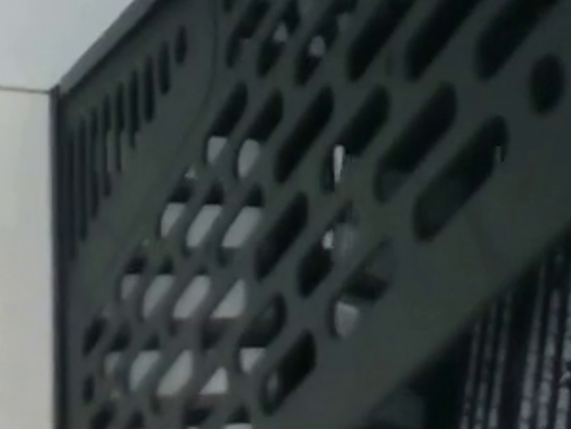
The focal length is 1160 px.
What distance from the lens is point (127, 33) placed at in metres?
0.377

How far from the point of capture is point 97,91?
395mm

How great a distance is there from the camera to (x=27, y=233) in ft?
1.339

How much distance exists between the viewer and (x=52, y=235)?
1.359 feet

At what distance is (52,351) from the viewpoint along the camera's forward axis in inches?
15.76

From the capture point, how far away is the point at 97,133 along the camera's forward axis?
39.2 cm

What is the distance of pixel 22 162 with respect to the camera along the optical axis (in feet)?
1.355

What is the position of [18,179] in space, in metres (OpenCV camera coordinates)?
(-0.093, -0.012, 0.411)

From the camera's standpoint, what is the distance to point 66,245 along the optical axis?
0.406 meters

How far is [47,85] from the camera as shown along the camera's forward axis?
1.398 ft
